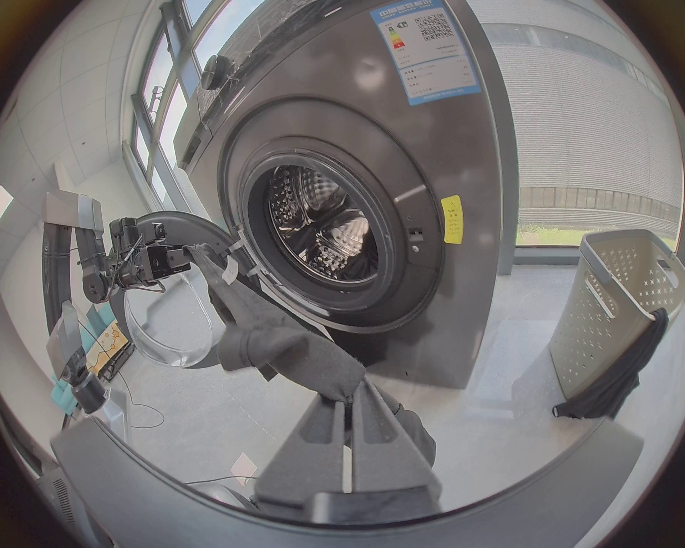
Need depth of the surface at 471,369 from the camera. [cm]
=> About 31.2cm.
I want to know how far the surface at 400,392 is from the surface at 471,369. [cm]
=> About 21.8cm.
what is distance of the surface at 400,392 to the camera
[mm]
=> About 448mm.
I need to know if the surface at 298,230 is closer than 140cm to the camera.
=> Yes.
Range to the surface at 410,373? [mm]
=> About 424mm.
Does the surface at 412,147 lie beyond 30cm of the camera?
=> No.
